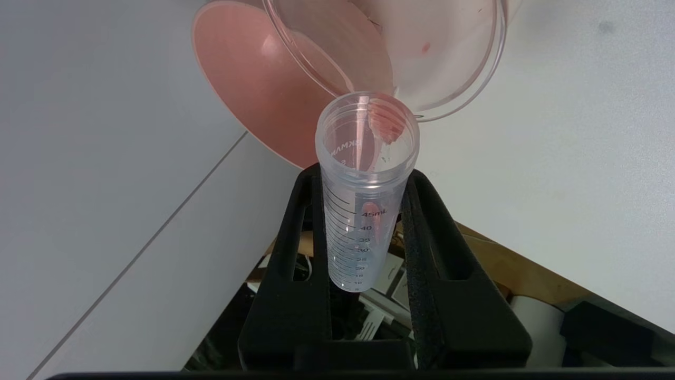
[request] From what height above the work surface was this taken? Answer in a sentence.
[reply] It's 187 mm up.
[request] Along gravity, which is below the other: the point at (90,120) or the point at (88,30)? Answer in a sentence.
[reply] The point at (88,30) is lower.
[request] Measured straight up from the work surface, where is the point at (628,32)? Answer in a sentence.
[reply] It's 0 mm up.
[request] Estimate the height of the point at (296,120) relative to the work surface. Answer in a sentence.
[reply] Its height is 46 mm.
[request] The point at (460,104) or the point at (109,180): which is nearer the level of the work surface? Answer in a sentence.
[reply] The point at (460,104) is lower.
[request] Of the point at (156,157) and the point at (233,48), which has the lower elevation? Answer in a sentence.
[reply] The point at (233,48) is lower.
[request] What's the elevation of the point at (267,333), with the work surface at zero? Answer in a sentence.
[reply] It's 191 mm up.
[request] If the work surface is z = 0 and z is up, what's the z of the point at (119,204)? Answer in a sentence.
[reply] It's 186 mm up.
